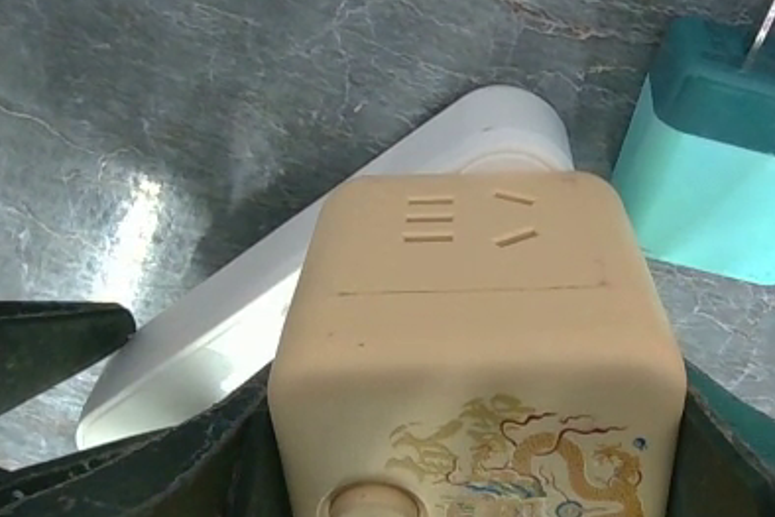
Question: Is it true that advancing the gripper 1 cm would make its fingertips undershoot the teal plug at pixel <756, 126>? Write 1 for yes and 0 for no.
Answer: 1

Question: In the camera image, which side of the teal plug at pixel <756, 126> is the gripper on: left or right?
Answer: Left.

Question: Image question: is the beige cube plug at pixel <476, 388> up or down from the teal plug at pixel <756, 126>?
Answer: Down.

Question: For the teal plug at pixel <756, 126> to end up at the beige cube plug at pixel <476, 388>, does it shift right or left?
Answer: Left.

